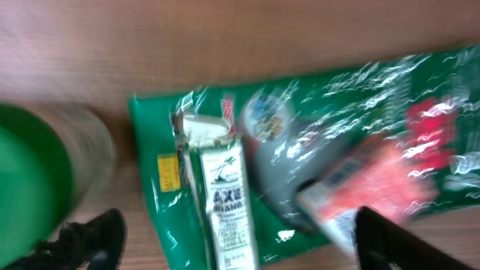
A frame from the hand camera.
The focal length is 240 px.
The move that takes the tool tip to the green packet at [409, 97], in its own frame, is 12.6 cm to the right, 1.8 cm up and 10.4 cm forward.
